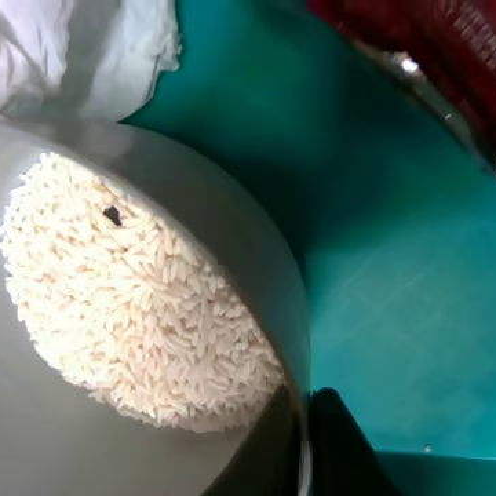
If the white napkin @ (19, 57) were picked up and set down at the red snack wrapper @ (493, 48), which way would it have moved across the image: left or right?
right
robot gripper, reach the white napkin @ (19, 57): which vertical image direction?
up
